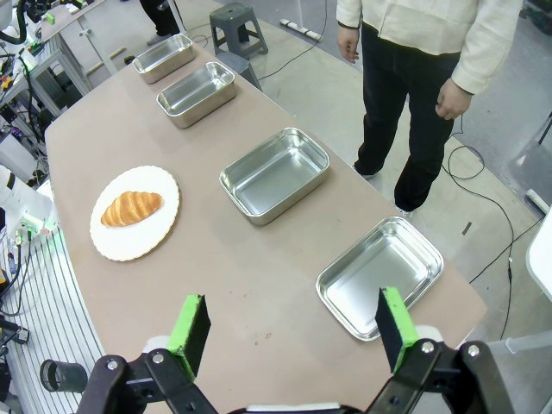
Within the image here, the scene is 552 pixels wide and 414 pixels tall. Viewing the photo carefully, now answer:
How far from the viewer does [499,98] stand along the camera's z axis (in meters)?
1.754

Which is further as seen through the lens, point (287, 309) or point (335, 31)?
point (335, 31)

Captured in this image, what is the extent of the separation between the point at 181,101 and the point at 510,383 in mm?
1730

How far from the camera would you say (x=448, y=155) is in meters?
1.601

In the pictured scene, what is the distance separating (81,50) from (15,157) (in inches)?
70.13

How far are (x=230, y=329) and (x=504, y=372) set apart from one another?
1.364 m

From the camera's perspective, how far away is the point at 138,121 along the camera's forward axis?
29.73 inches

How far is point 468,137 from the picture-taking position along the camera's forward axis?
1.640 m

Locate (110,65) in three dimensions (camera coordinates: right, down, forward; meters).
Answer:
(-1.240, -1.103, 1.922)

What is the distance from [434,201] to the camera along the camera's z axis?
1.489 m

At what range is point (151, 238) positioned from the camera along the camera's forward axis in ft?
1.870

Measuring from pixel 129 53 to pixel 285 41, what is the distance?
1561 millimetres

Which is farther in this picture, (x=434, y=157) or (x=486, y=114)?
(x=486, y=114)

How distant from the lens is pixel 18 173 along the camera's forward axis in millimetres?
1876

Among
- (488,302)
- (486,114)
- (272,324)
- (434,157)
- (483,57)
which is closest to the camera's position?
(272,324)

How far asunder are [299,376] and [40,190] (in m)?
1.070

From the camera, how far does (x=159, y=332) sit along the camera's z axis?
0.496 metres

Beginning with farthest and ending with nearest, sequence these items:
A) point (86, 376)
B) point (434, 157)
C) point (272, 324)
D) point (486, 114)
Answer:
point (486, 114) → point (434, 157) → point (86, 376) → point (272, 324)

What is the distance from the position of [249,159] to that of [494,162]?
166.6 cm

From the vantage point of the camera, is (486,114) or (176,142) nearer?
(176,142)

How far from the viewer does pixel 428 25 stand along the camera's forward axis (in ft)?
1.942

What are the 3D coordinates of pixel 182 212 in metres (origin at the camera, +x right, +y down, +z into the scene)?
(-0.188, -0.001, 0.603)

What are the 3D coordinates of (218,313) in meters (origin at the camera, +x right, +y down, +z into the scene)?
(-0.097, 0.169, 0.500)
